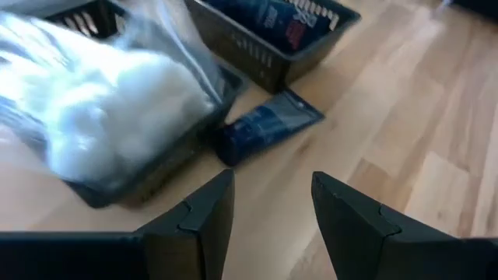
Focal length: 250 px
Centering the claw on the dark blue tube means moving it 0.0 cm left and 0.3 cm up.
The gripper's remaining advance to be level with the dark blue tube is 7.8 cm.
